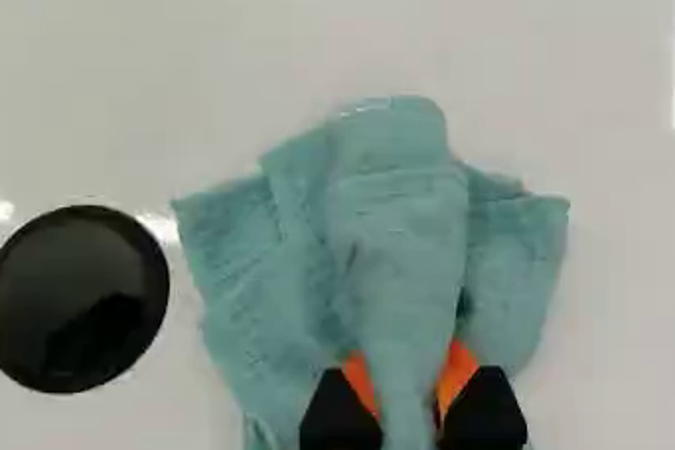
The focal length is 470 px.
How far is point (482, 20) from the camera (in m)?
0.25
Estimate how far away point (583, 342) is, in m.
0.22
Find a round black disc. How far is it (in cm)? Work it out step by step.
Location: (74, 299)
Edges: (74, 206), (74, 393)
Apparent size = 393 - 206 = 187 px
Real size ~ 9.0 cm
Depth = focal length * real size / apparent size = 470 * 9.0 / 187 = 22.6 cm
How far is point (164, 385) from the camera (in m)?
0.21
